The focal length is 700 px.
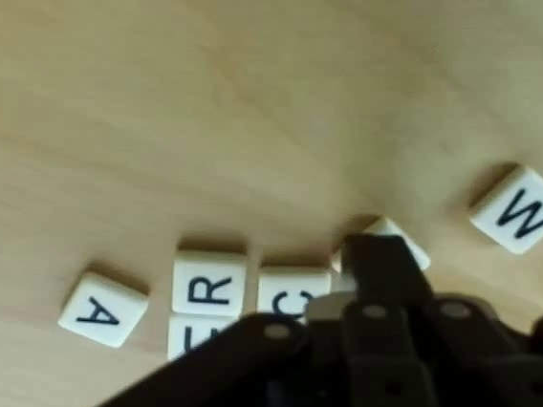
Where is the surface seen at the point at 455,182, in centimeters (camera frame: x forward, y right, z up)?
(17.2, 4.5, 0.5)

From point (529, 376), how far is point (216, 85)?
8.8cm

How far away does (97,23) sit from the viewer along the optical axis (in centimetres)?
14.6

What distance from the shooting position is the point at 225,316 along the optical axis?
0.609ft

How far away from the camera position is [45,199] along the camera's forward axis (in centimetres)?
16.9

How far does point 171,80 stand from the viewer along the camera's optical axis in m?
0.154

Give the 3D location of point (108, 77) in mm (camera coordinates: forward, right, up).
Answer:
(153, -36, 28)

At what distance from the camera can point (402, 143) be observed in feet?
0.543

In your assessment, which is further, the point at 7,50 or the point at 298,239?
the point at 298,239

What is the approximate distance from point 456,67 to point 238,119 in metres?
0.050

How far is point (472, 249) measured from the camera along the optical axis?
0.602ft

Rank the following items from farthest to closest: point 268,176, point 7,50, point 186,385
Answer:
point 268,176, point 7,50, point 186,385

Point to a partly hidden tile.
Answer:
[190, 334]

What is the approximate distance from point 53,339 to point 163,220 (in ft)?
0.171

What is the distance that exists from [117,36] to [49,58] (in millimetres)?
16

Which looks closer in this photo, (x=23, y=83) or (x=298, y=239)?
(x=23, y=83)

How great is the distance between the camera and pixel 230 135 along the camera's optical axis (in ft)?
0.531

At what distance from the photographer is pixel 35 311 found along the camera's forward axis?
0.617ft
